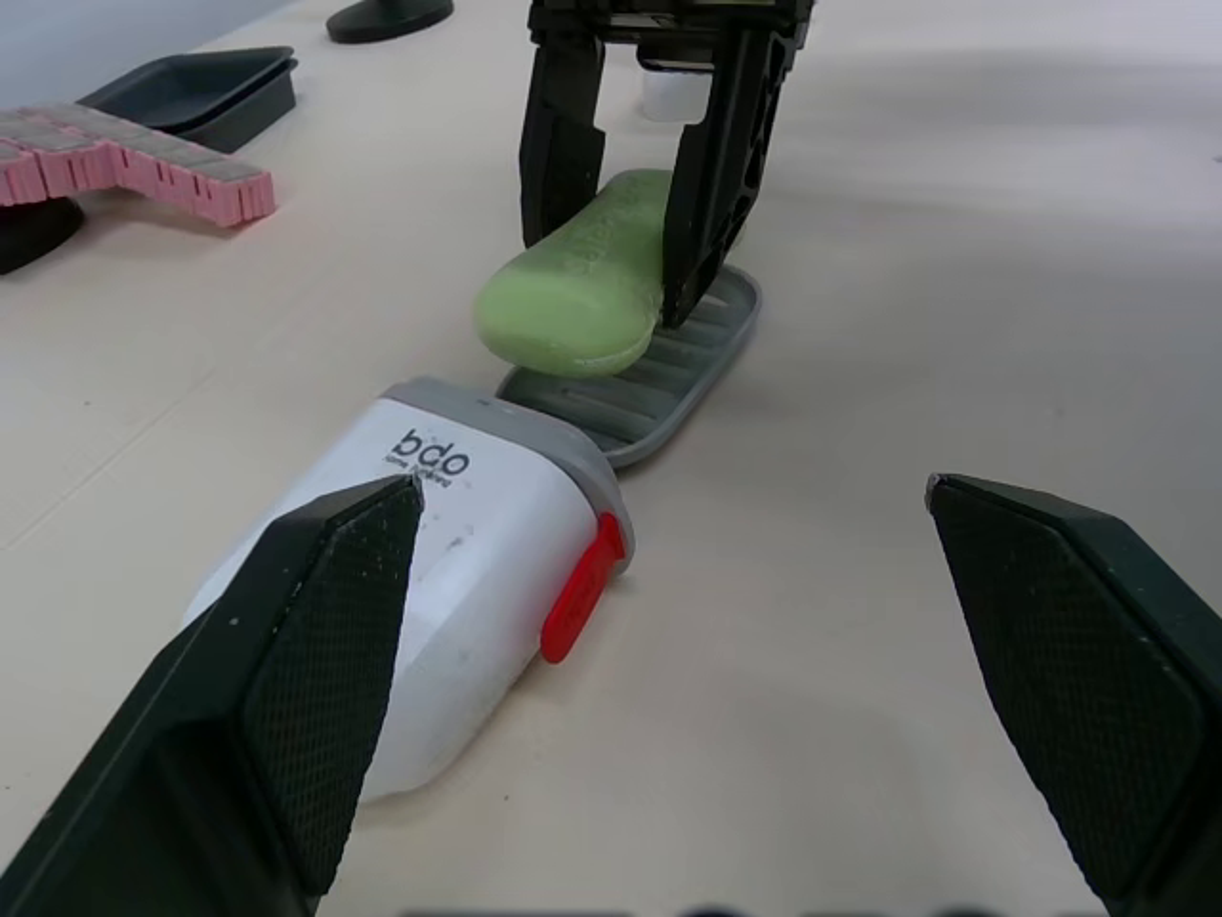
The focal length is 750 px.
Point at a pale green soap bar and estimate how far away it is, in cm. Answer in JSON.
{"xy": [569, 306], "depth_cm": 18.4}
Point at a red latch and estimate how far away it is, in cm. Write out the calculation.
Location: (592, 574)
Edges: (546, 660), (618, 525)
Span in pixels = √((618 - 546)² + (660 - 525)²) = 153 px
True span ≈ 3.1 cm
Depth = focal length · true span / span in pixels = 750 · 3.1 / 153 = 15.2 cm
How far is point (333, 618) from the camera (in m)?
0.072
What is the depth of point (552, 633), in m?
0.148
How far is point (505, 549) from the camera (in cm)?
14.3
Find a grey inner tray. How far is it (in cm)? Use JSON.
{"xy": [631, 411], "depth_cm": 21.1}
